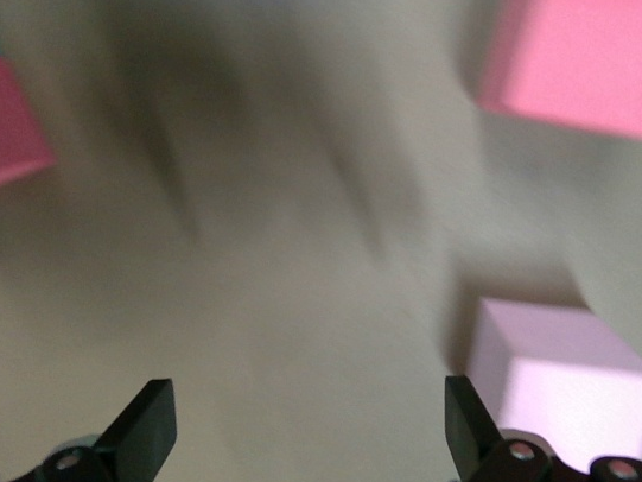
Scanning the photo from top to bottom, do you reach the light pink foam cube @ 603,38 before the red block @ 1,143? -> yes
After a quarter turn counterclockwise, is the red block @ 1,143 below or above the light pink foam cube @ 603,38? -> below
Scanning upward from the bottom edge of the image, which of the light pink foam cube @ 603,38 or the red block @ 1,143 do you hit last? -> the light pink foam cube
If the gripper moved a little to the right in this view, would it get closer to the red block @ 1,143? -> no
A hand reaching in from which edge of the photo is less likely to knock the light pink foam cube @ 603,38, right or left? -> left
